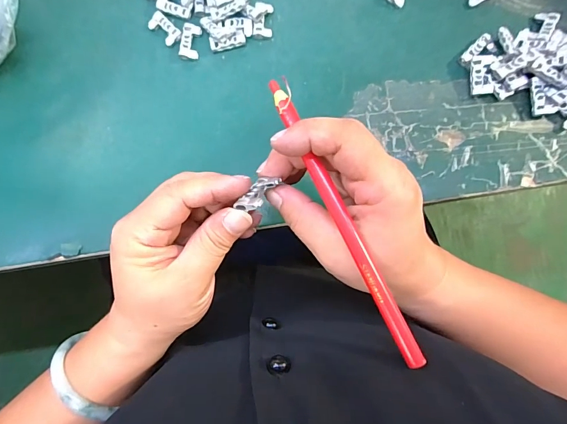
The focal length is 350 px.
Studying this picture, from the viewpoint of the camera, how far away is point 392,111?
0.30 metres

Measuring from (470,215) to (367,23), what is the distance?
870mm

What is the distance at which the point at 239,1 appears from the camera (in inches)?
12.18

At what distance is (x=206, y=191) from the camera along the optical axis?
7.37 inches

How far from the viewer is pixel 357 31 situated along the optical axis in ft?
1.04

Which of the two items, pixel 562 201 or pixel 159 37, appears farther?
pixel 562 201

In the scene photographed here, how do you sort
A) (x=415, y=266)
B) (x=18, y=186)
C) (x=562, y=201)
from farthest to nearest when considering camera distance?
1. (x=562, y=201)
2. (x=18, y=186)
3. (x=415, y=266)

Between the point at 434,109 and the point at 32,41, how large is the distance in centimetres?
35.5

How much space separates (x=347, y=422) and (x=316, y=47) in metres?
0.28

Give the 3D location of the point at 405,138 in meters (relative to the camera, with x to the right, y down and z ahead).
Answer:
(0.097, -0.059, 0.300)

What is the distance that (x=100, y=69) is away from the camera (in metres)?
0.31

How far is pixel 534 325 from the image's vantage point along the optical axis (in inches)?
9.23

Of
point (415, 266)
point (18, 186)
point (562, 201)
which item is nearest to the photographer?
point (415, 266)

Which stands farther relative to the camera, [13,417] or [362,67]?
[362,67]

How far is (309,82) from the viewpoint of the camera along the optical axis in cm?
30.6

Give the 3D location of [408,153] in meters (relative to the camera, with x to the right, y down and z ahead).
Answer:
(0.099, -0.046, 0.297)

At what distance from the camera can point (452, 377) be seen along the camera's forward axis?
17.4 cm

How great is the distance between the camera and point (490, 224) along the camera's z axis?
104.6cm

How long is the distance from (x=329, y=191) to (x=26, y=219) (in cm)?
25.7

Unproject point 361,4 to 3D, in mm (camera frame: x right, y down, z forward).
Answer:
(65, -177, 322)

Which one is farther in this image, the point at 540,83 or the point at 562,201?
the point at 562,201

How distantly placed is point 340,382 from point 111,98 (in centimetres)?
28.5

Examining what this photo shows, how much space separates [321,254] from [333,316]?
56 millimetres
